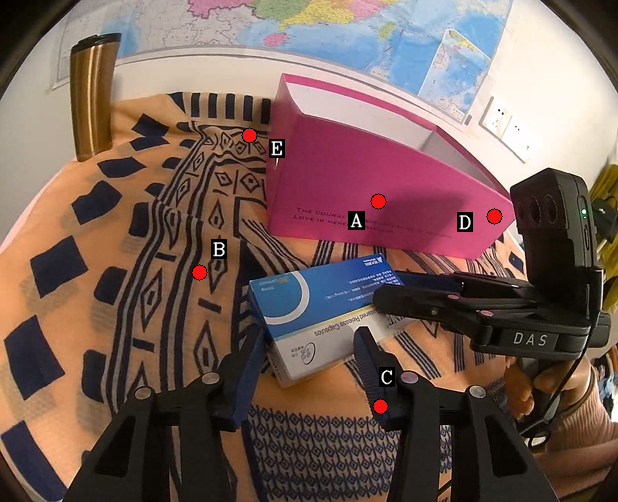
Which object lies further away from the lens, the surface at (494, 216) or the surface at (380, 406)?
surface at (494, 216)
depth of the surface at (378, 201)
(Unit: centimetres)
18.2
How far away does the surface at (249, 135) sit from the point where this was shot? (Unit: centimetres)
30.8
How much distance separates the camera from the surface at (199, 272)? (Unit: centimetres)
15.4
